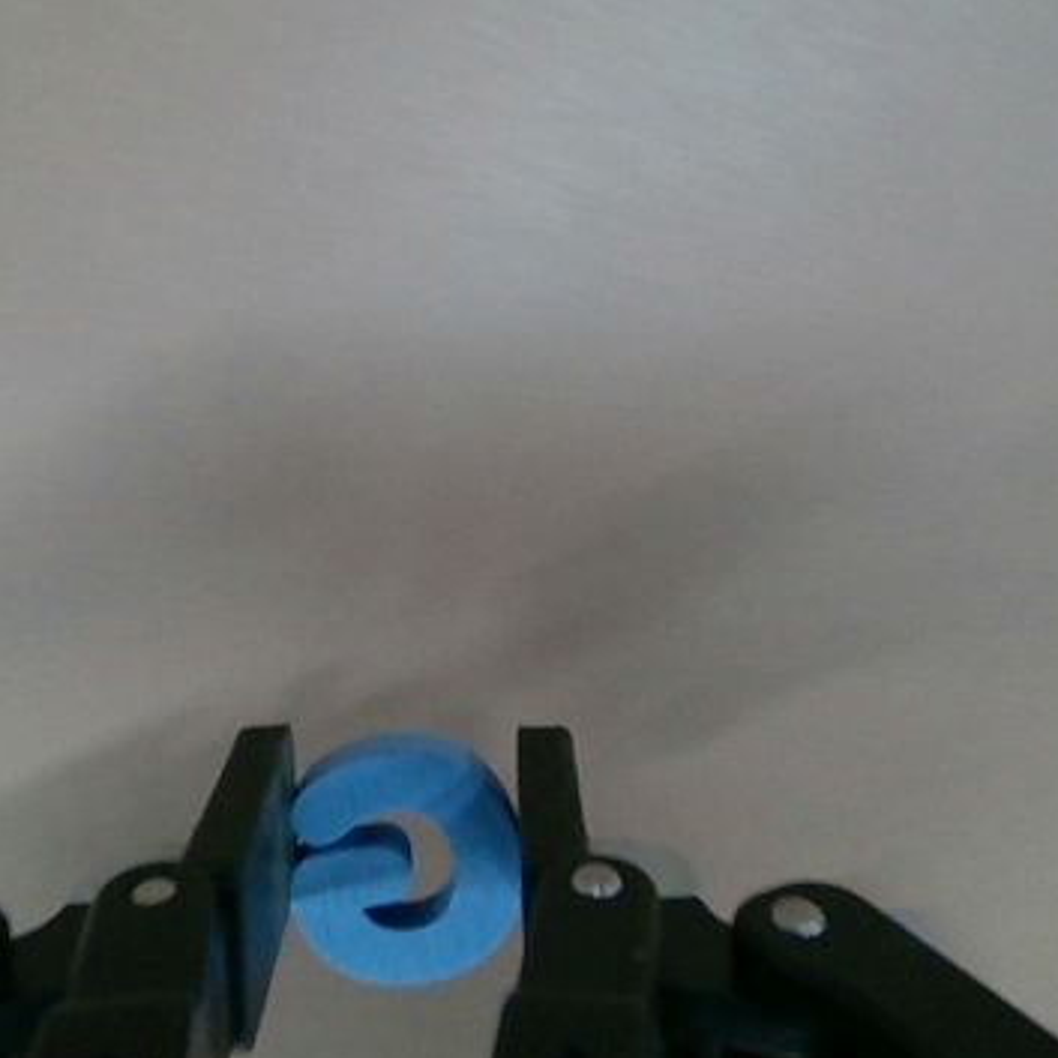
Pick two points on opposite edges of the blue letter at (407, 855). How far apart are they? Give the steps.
Physical size ≈ 3.3 cm
Edge pixels: (407, 732), (407, 987)
Size in the image = 987 - 732 = 255 px
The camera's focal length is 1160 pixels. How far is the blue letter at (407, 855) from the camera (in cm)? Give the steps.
Depth = focal length × physical size / size in the image = 1160 × 3.3 / 255 = 15.0 cm
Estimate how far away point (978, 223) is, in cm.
18.2
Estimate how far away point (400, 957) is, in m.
0.145
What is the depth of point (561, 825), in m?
0.131
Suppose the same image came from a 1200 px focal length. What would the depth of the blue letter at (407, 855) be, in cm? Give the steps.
Depth = focal length × physical size / size in the image = 1200 × 3.3 / 255 = 15.5 cm
